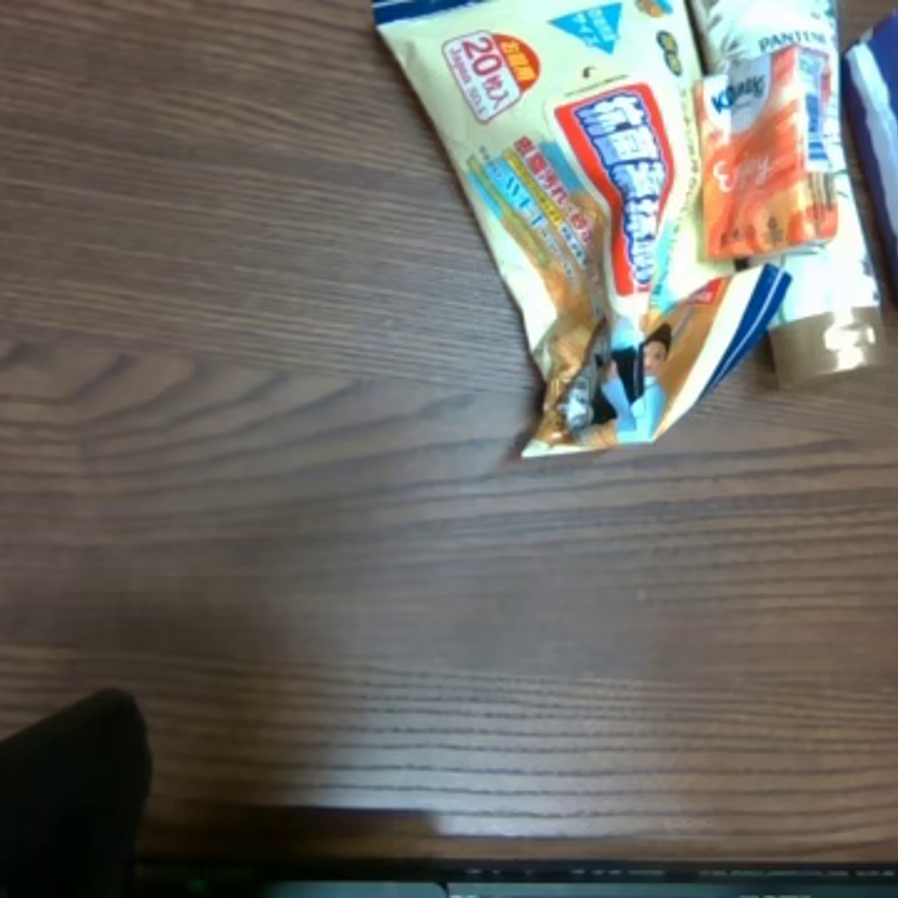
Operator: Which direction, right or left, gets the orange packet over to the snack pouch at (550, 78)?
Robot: Left
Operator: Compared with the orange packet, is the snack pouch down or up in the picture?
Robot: Up
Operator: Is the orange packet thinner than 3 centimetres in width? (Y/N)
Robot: N
